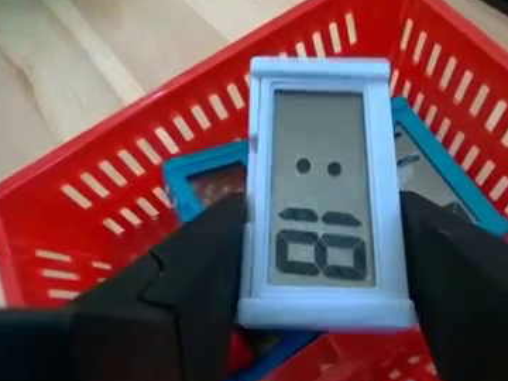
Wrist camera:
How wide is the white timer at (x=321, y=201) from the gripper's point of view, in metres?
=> 0.034 m
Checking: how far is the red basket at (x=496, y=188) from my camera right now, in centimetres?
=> 15.5 cm
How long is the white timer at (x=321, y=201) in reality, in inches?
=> 2.4 in
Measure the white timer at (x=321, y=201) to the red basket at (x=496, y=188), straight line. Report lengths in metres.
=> 0.084 m
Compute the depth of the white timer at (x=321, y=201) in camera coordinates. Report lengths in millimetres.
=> 102 mm
